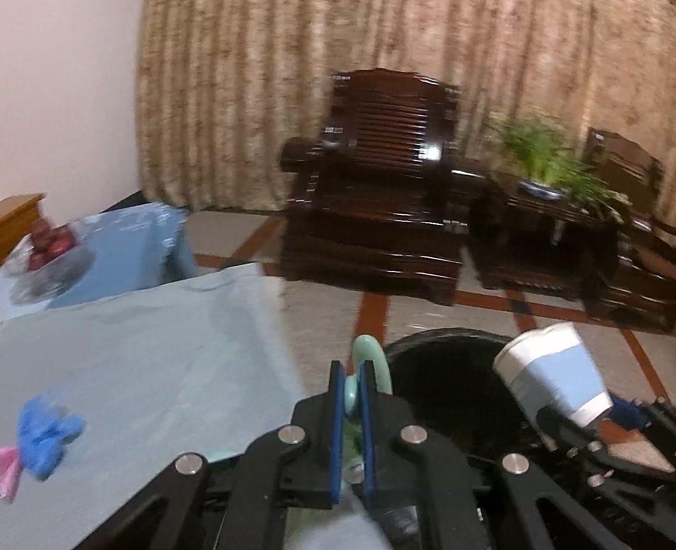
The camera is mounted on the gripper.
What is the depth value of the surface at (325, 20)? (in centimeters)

The surface at (325, 20) sits about 155.7 cm away.

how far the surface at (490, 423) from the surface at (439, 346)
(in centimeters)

The distance is about 17.0 cm.

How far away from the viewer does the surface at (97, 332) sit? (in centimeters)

Maybe 43.3 cm.

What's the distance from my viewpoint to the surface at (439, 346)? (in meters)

Roughly 0.440 m.

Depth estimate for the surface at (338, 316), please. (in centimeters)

The camera is 130.6 cm from the surface at (338, 316).

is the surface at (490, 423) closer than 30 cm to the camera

No

